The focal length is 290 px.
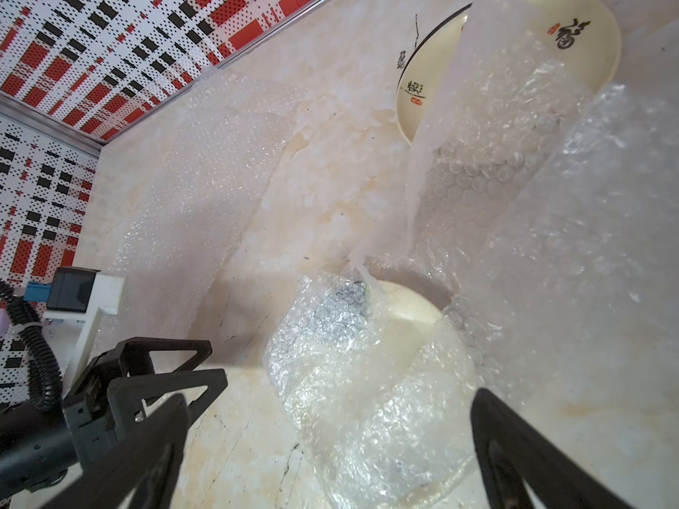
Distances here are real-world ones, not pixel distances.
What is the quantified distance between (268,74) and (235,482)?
0.482 metres

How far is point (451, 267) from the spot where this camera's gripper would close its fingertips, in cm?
17.2

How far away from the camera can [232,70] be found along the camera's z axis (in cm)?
46.4

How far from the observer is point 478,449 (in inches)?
3.91

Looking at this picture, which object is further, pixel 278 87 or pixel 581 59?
pixel 278 87

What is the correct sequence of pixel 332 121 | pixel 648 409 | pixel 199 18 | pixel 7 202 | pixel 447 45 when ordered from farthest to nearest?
1. pixel 7 202
2. pixel 199 18
3. pixel 332 121
4. pixel 447 45
5. pixel 648 409

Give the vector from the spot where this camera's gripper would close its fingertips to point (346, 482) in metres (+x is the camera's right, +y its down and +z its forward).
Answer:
(0.009, 0.108, 0.117)

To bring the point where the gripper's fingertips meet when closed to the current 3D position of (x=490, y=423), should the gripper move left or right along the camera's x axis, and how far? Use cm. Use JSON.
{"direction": "right", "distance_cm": 5.1}

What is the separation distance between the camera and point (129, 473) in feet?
0.222

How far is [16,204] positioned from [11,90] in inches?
8.81

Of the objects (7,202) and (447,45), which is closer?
(447,45)

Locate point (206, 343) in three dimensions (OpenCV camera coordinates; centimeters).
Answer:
(-14.9, 9.2, 30.9)

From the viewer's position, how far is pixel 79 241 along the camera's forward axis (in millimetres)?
604

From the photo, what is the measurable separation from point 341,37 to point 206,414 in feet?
1.498

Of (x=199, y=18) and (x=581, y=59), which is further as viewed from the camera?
(x=199, y=18)

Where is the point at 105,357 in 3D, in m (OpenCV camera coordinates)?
(-0.215, 0.088, 0.249)

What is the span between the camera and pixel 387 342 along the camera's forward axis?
23.4cm

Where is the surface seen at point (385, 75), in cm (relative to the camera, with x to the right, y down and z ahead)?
(4.9, -18.4, 31.5)

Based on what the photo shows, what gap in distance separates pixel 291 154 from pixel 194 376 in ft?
0.822

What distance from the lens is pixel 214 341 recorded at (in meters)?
0.333

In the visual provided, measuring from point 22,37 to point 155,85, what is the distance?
20.6 centimetres

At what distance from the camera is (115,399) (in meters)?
0.183

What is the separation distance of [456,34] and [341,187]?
6.56 inches

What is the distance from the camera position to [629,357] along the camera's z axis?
180mm

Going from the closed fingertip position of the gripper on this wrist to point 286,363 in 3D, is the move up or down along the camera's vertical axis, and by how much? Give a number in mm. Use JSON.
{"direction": "down", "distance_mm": 40}

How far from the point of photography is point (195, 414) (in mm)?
222

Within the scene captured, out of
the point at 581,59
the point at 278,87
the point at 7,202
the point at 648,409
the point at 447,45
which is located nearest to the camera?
the point at 648,409
